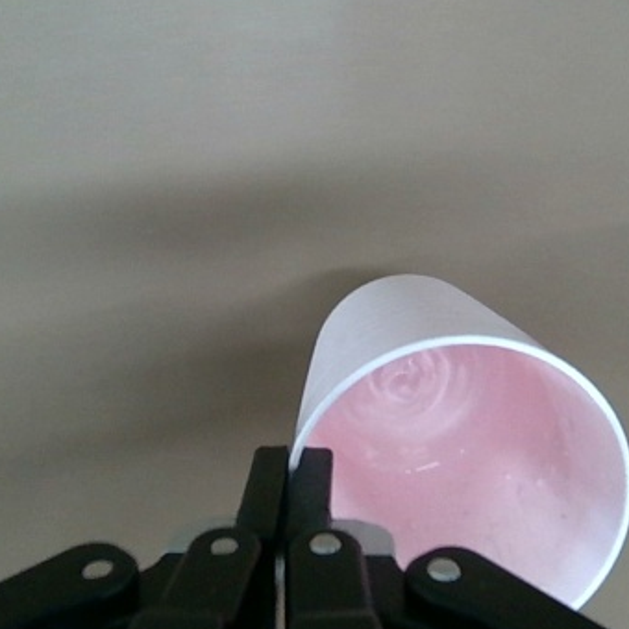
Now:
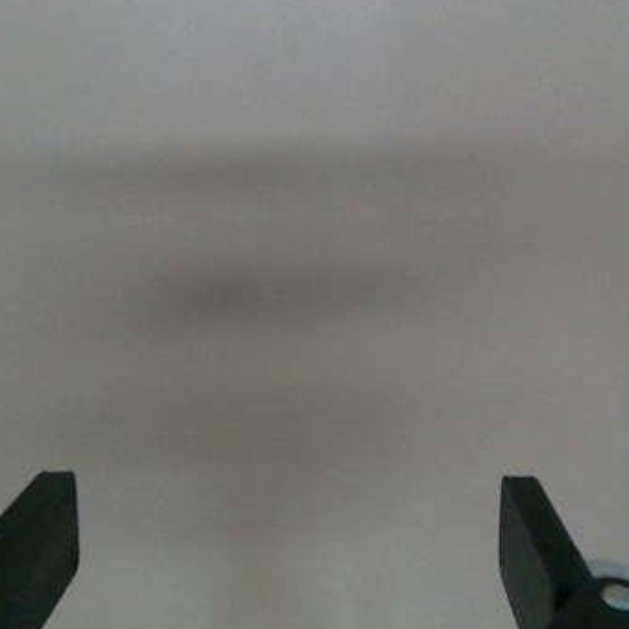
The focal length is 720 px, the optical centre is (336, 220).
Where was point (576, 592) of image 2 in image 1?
on the gripper
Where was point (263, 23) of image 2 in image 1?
[108, 155]
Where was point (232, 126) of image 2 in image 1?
[77, 354]
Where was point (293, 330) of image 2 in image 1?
out of view
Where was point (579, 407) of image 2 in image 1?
out of view
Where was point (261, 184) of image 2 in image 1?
[151, 449]
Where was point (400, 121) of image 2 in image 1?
hidden
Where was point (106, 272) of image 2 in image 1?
out of view
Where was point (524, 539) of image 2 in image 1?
on the gripper
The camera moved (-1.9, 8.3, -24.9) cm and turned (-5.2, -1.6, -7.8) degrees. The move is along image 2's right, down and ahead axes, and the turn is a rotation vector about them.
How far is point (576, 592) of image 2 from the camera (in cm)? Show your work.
Match in image 1: it moves with the camera, so can't triangulate
Estimated depth ≈ 11.0 cm
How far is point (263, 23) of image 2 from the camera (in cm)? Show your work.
Match in image 1: (108, 155)
Lens distortion: small
Corrected for the turn = (108, 155) rotated by (5.2, 1.6, 7.8) degrees = (142, 60)
Parallax in x = 142 - 263 = -121 px
Pixels from centre = 142 - 336 = -194 px
Depth = (focal length · move right - pixels from centre · move ahead) / parallax = (720 · (-1.9) - (-194) · (-24.9)) / (-121) = (-1368 - 4830.6) / (-121) = -6198.6 / (-121) = 51.2 cm
